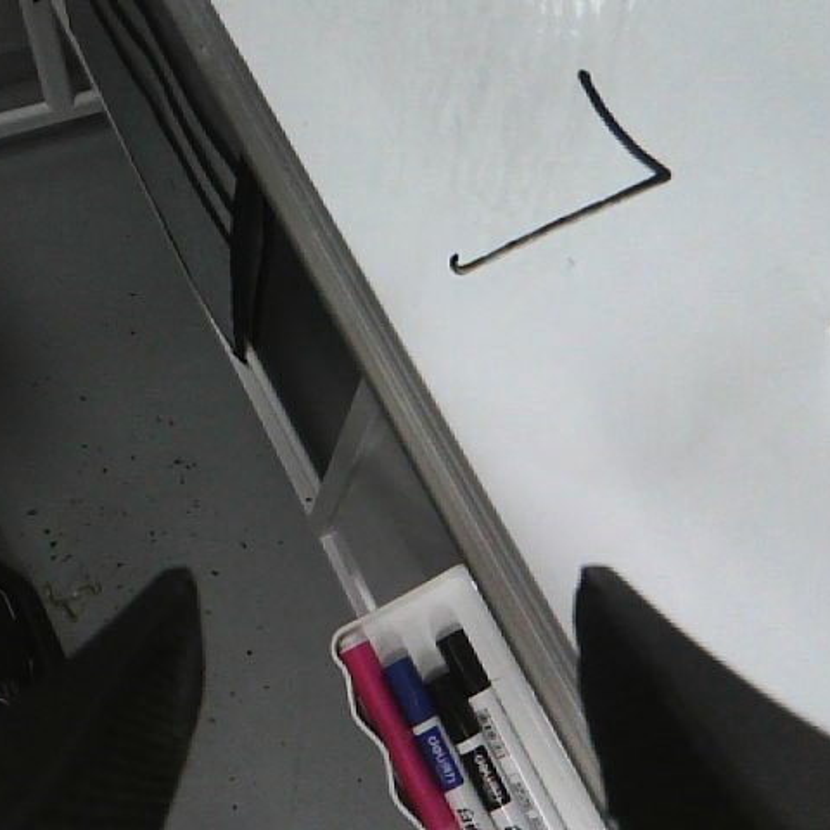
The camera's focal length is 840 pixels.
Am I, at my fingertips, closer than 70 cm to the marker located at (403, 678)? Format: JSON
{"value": true}
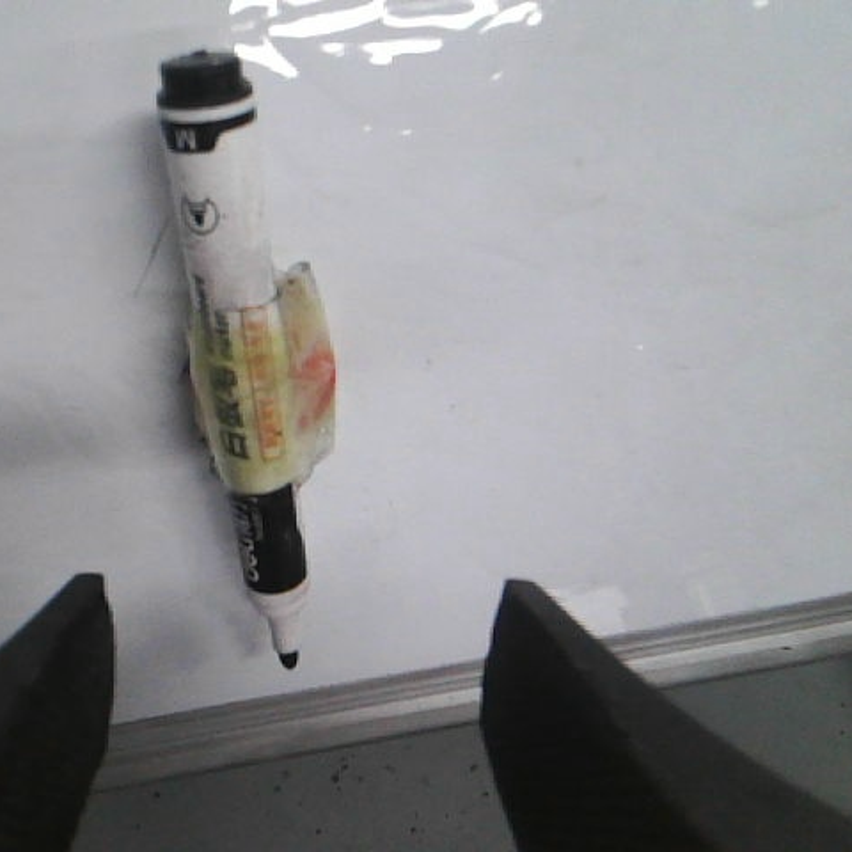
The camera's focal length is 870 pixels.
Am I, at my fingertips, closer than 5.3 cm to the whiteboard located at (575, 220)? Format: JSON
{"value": false}
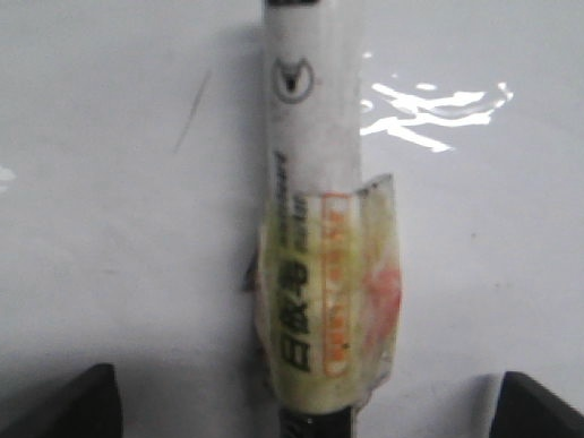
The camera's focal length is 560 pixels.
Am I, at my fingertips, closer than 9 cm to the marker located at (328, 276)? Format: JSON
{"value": true}
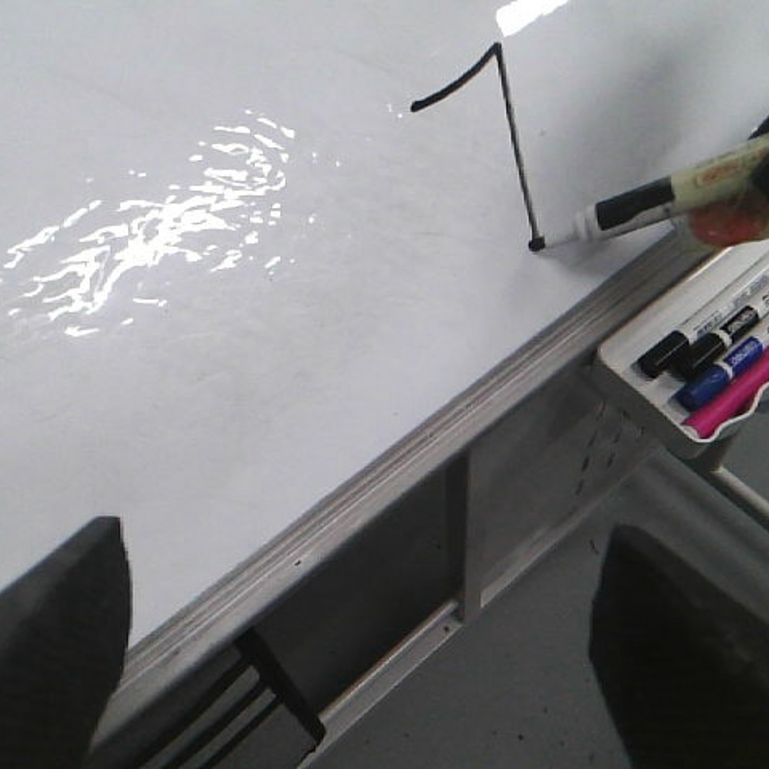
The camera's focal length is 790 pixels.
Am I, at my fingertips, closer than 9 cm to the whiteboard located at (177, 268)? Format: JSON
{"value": false}
